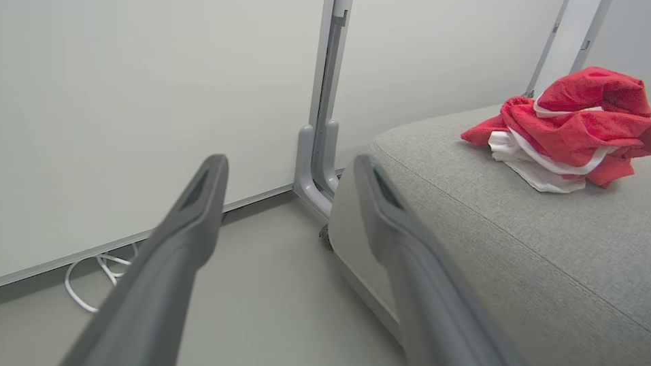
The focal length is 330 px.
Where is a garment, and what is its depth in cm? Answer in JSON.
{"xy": [588, 128], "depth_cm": 36.5}
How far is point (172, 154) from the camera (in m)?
0.629
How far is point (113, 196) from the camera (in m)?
0.599
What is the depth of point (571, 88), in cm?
39.4
